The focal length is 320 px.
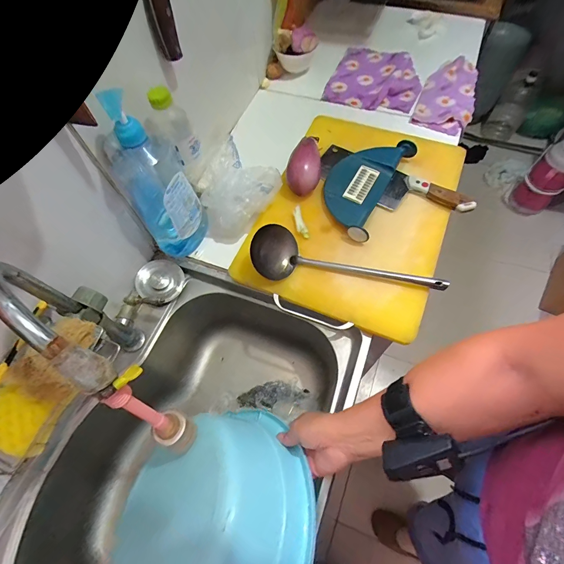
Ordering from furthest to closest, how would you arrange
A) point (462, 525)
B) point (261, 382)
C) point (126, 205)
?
point (261, 382)
point (126, 205)
point (462, 525)

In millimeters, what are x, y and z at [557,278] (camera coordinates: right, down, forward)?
(1185, -16, 1377)

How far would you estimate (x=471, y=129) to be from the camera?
1858mm

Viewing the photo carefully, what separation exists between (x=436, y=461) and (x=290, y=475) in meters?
0.195

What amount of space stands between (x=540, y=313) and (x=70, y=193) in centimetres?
172.6

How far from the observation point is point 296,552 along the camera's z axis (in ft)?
1.193

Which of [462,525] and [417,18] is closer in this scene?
[462,525]

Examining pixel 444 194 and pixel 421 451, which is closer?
pixel 421 451

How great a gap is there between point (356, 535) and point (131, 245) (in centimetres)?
110.9

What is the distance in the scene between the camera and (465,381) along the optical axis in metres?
0.300

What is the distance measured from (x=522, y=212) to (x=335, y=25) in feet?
4.299

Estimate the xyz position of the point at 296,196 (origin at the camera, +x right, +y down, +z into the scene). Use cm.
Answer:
(2.7, -16.1, 60.6)

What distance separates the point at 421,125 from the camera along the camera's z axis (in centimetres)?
72.5

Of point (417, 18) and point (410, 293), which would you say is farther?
point (417, 18)

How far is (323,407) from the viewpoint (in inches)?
23.80

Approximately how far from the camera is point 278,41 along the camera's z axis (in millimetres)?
760

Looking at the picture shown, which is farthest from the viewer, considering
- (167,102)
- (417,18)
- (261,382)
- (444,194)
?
(417,18)

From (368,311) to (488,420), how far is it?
0.238 meters

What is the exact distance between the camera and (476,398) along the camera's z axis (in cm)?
29.7

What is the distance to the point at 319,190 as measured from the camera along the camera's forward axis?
61.1 cm

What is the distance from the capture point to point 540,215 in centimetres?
159.4

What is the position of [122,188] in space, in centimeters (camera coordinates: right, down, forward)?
(-24.2, -14.2, 48.7)

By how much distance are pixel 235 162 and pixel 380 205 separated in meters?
0.280
